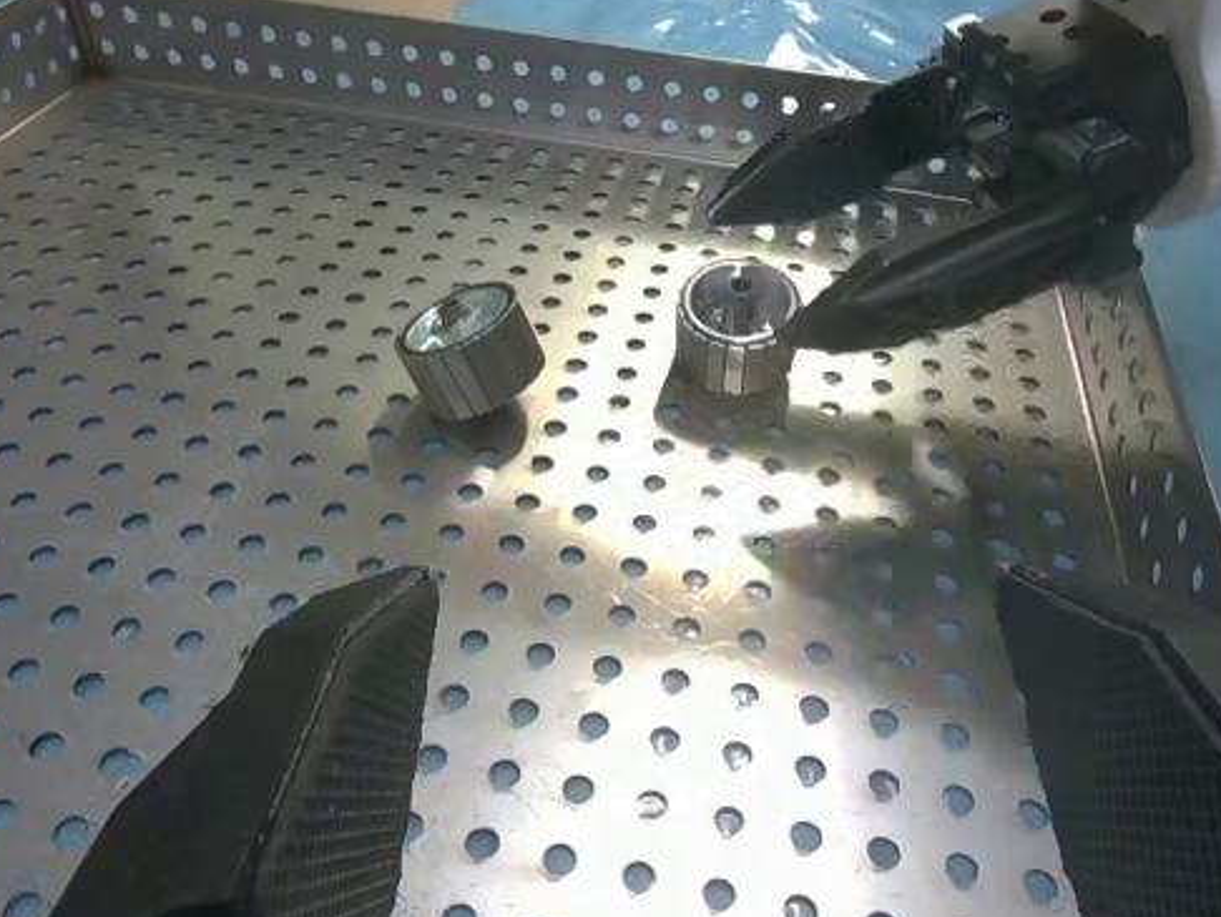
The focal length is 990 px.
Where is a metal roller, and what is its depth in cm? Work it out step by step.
Location: (468, 350)
Edge pixels: (416, 382), (529, 321)
Span in pixels = √((529 − 416)² + (382 − 321)²) = 128 px
Real span ≈ 3.3 cm
Depth = focal length × real span / span in pixels = 990 × 3.3 / 128 = 25.5 cm
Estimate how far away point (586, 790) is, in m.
0.194
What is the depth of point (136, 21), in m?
0.394
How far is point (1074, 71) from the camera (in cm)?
22.4
